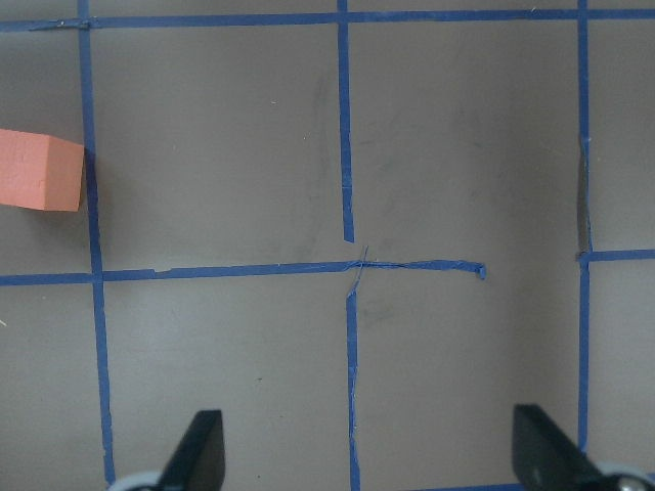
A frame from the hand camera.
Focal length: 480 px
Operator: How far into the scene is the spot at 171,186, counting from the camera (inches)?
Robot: The depth is 18.0 in.
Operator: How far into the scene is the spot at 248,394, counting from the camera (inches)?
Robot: The depth is 18.7 in.
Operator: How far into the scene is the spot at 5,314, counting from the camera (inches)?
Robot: The depth is 18.1 in.
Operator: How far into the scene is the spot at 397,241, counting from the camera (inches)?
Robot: The depth is 18.5 in.
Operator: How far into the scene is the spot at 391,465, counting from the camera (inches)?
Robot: The depth is 19.2 in.
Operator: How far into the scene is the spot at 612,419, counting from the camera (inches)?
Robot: The depth is 19.5 in.
